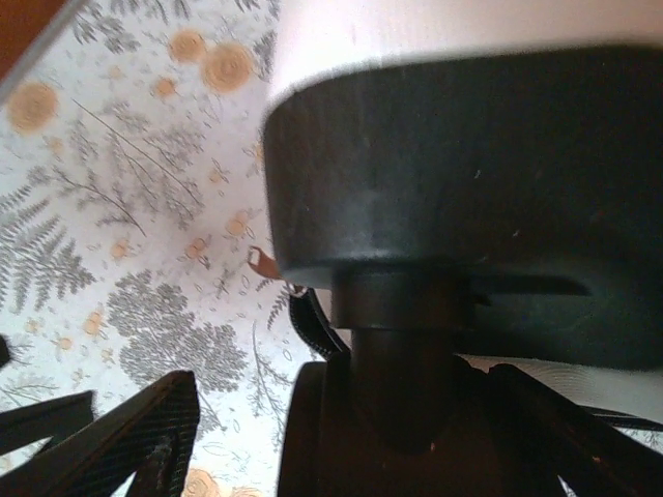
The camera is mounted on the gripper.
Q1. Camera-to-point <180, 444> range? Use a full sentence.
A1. In camera coordinates, point <180, 444> has a depth of 0.085m.

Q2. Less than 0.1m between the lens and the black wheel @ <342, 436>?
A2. Yep

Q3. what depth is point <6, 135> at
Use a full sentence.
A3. Point <6, 135> has a depth from the camera of 0.336m.

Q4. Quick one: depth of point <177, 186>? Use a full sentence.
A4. Point <177, 186> lies at roughly 0.306m from the camera.

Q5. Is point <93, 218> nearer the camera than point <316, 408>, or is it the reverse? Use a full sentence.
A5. Of point <93, 218> and point <316, 408>, nearest the camera position is point <316, 408>.

